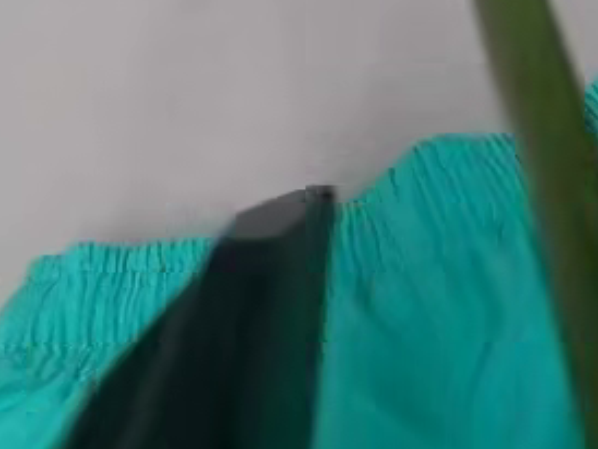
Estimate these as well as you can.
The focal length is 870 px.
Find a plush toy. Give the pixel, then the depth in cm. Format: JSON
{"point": null, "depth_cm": null}
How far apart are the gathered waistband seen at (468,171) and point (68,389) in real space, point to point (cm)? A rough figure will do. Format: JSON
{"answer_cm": 9}
